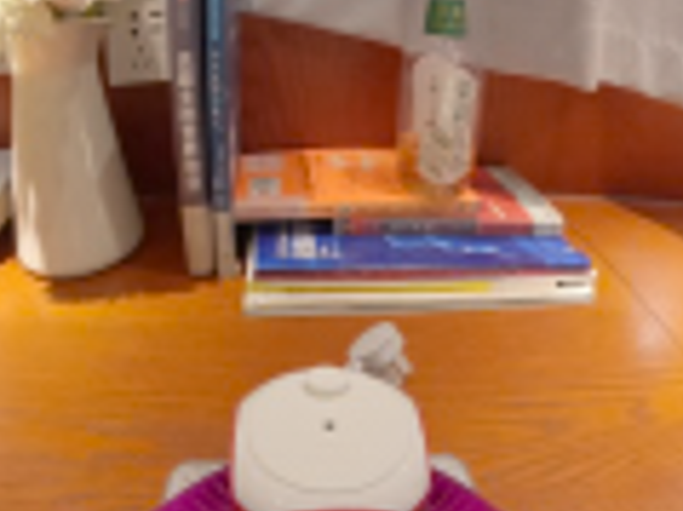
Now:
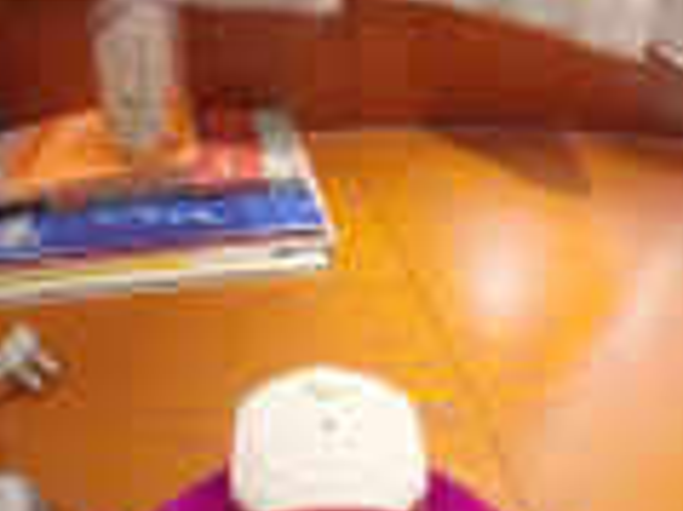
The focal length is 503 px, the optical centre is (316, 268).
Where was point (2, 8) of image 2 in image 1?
[261, 30]
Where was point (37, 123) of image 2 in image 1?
[283, 151]
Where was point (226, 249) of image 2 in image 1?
[521, 278]
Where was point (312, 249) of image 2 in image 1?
[583, 283]
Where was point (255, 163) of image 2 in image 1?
[518, 210]
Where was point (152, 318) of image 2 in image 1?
[471, 332]
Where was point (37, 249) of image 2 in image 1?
[345, 263]
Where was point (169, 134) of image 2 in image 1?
[464, 175]
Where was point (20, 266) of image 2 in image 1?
[328, 277]
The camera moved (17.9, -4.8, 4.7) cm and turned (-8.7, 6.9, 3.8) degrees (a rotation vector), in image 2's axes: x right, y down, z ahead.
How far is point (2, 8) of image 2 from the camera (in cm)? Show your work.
In image 1: (261, 30)
Lens distortion: too large to triangulate
Depth ≈ 36.6 cm
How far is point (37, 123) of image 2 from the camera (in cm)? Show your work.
In image 1: (283, 151)
Lens distortion: too large to triangulate
Depth ≈ 44.1 cm
